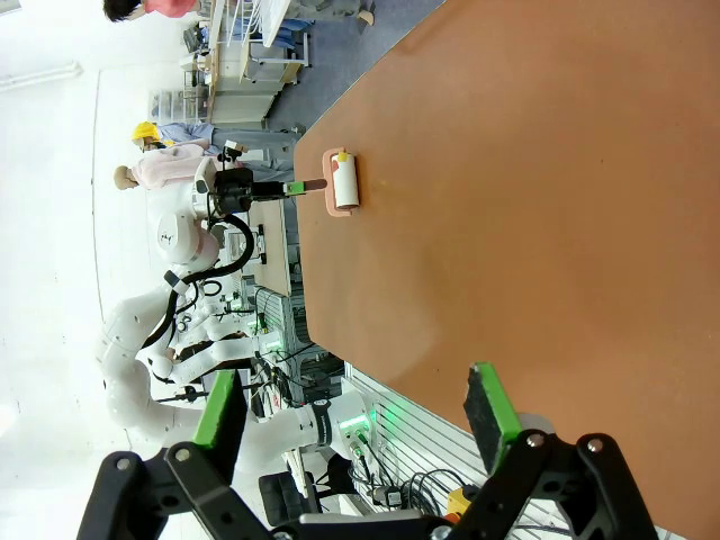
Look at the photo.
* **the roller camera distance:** 76.7 cm
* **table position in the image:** (540, 203)
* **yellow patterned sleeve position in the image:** no yellow patterned sleeve in this image
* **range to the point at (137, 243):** 342.6 cm
